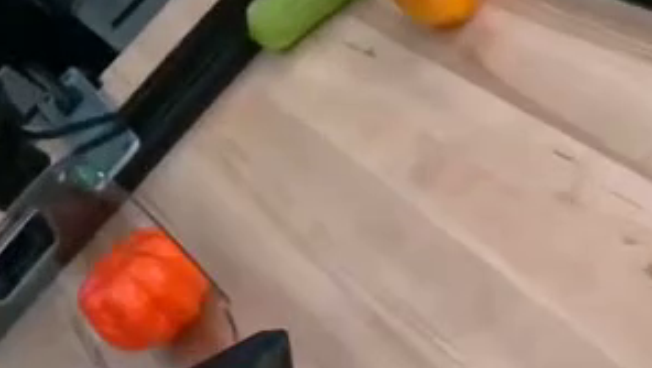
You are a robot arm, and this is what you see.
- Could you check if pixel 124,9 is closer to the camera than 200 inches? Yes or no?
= Yes.
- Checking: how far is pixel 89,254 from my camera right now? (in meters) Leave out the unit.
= 0.632
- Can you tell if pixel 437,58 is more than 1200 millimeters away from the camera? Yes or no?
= No.
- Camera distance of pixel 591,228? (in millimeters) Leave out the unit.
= 365
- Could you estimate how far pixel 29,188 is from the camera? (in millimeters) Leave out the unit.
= 588
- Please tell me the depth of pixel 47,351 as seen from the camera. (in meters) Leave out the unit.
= 0.595
